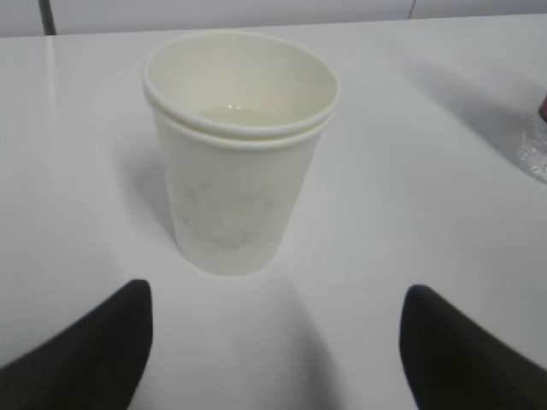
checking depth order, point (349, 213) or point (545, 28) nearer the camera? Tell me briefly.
That would be point (349, 213).

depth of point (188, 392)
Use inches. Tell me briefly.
5.7 in, roughly.

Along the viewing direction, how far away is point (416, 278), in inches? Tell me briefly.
It's 7.8 in away.

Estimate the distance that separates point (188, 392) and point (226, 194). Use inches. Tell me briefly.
2.7 in

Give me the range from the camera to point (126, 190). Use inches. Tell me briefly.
It's roughly 8.5 in from the lens.

